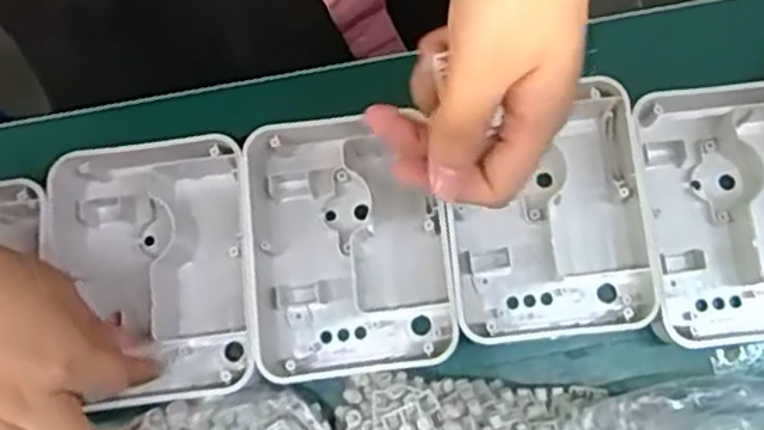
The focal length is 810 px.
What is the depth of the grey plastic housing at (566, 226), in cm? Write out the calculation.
Opposite edges: (581, 78), (581, 333)
Actual size ≈ 13.2 cm
Size in the image = 333 - 78 = 255 px
Distance = focal length * actual size / size in the image = 810 * 13.2 / 255 = 41.9 cm
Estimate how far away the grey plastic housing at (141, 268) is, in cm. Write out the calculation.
Opposite edges: (149, 142), (149, 404)
Actual size ≈ 13.5 cm
Size in the image = 404 - 142 = 262 px
Distance = focal length * actual size / size in the image = 810 * 13.5 / 262 = 41.7 cm
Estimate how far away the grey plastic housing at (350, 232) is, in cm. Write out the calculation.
Opposite edges: (350, 116), (350, 375)
Actual size ≈ 13.4 cm
Size in the image = 375 - 116 = 259 px
Distance = focal length * actual size / size in the image = 810 * 13.4 / 259 = 41.9 cm
